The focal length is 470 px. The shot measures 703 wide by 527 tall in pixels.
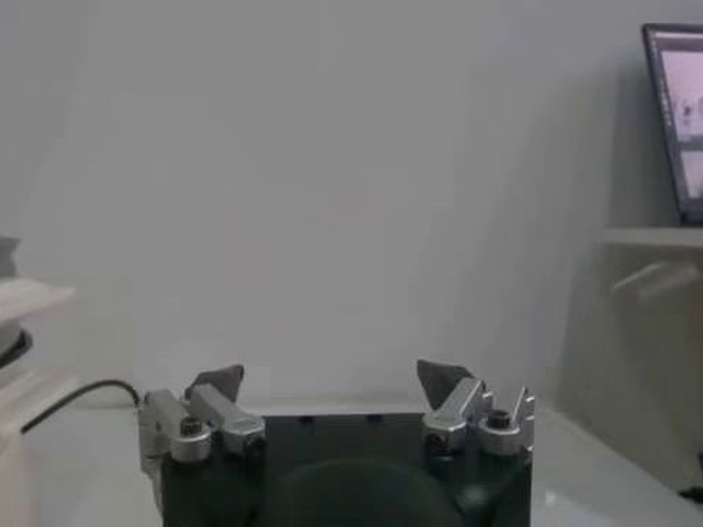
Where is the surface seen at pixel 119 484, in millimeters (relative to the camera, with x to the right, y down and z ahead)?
(-205, 195, 397)

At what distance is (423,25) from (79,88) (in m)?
0.413

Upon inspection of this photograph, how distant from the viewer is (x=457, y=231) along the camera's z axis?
2.003 ft

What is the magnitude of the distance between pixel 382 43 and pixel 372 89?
0.181 ft

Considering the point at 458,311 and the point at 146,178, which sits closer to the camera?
the point at 146,178

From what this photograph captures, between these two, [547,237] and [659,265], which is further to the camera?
[547,237]

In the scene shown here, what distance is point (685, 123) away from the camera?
1.895 ft

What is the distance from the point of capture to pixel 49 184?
530mm

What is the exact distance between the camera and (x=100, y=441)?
0.474 meters

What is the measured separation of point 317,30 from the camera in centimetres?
56.0

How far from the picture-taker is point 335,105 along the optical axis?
571mm

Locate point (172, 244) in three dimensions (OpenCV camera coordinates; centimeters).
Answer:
(-21.6, -2.3, 55.6)

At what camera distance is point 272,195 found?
0.570 m

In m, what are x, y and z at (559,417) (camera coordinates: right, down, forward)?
(0.243, 0.181, 0.565)

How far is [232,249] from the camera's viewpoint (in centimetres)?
56.7

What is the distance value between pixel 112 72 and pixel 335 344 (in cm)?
41.8

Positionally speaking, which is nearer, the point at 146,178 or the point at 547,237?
the point at 146,178

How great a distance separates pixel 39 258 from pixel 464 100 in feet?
1.802

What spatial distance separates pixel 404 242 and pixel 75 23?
18.19 inches

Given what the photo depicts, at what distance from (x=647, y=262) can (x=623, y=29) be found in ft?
0.977

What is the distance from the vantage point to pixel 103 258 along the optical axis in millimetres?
545
